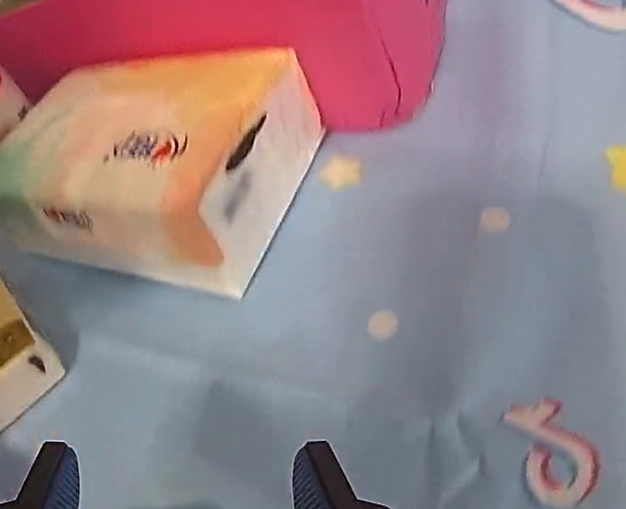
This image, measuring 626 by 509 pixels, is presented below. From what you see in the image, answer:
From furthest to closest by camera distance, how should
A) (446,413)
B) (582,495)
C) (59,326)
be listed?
(59,326), (446,413), (582,495)

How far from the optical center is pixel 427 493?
0.14 meters

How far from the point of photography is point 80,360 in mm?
204

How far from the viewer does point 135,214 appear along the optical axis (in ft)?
0.57

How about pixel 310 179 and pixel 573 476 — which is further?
pixel 310 179

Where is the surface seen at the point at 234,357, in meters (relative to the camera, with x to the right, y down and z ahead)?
(-0.026, 0.034, 0.186)

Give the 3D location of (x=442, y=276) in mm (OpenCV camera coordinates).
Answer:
(43, 7, 184)

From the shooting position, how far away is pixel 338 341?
0.18m

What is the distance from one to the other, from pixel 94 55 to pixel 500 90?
0.606 ft

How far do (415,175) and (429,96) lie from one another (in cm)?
5.0

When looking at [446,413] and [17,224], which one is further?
[17,224]

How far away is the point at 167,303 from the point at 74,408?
5.3 centimetres

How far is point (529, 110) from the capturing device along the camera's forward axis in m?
0.22

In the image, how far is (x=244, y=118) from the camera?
7.36 inches

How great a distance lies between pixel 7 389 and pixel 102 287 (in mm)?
60

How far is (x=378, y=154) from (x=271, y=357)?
0.10 meters

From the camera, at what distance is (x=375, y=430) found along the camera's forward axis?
0.16 metres

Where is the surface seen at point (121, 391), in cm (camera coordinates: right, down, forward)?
(-6.7, 4.8, 18.9)

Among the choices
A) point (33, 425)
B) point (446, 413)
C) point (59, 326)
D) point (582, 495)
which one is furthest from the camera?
point (59, 326)

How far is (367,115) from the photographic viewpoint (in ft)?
0.76

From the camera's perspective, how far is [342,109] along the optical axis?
0.761ft

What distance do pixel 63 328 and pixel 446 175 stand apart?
16.5 cm

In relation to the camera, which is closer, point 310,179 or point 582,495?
point 582,495
